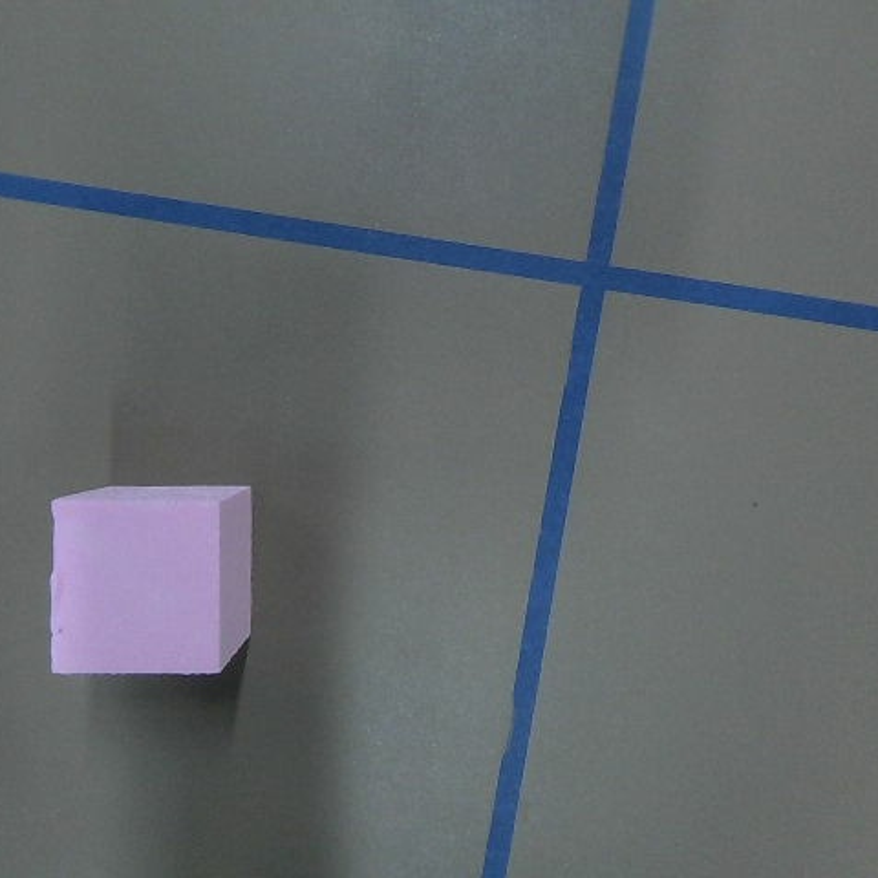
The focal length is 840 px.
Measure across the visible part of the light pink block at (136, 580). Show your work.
Actual size ~ 7.7 cm
Endpoints: (52, 580), (251, 580)
Apparent size = 251 - 52 = 199 px
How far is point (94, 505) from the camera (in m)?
0.297
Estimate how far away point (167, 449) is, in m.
0.360
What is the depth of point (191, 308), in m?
0.357
